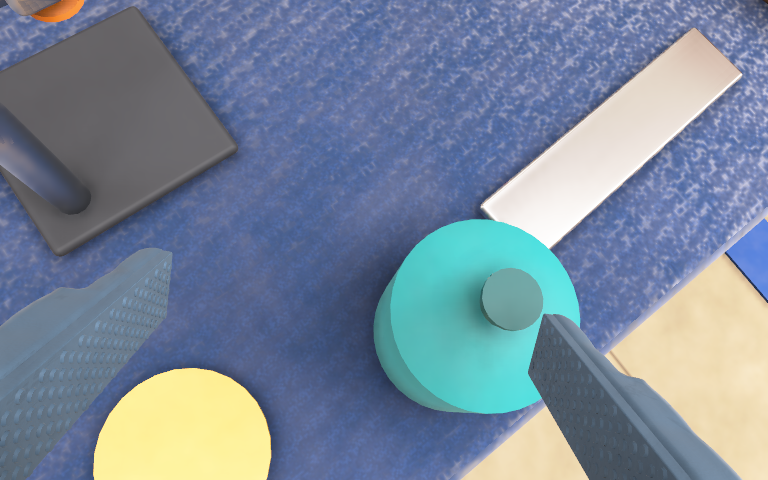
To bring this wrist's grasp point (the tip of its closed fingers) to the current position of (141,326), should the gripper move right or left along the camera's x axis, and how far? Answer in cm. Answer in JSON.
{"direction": "left", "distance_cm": 6.4}

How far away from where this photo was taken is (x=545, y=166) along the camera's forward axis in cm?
37.8

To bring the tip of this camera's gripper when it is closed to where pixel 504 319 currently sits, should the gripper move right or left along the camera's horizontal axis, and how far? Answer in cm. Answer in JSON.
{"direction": "right", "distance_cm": 5.9}

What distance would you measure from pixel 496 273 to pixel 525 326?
0.080 ft

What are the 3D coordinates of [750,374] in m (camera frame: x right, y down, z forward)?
(0.742, 0.272, 1.194)

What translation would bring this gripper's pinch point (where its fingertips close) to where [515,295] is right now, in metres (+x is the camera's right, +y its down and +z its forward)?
(0.064, -0.003, 0.037)

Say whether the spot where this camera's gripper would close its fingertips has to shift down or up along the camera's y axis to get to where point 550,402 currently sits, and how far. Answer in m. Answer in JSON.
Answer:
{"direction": "down", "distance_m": 0.026}

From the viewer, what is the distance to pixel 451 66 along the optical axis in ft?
1.308

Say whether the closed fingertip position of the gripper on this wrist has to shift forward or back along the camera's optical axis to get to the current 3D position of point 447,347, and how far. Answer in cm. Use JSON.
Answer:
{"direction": "forward", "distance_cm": 5.5}

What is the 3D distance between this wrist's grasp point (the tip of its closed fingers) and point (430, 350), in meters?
0.069

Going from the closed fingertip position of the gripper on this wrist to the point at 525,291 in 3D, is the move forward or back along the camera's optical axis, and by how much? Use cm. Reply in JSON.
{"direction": "forward", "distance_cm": 3.8}

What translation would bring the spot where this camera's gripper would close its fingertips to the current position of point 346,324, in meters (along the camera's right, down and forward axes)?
(-0.012, 0.023, 0.137)

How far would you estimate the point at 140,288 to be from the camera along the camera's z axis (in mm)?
171

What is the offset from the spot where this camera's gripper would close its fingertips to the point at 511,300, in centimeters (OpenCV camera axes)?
(6.2, -0.1, 3.6)

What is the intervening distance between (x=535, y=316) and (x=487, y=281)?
24 millimetres

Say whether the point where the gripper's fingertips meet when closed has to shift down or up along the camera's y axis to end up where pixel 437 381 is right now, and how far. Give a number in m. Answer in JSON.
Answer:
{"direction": "down", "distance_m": 0.037}

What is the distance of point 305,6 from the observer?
1.304ft

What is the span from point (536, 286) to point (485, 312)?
2.5 cm

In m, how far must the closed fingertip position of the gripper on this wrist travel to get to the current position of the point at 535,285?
0.083

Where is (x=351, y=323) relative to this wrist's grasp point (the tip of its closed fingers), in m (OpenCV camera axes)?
(-0.009, 0.023, 0.138)
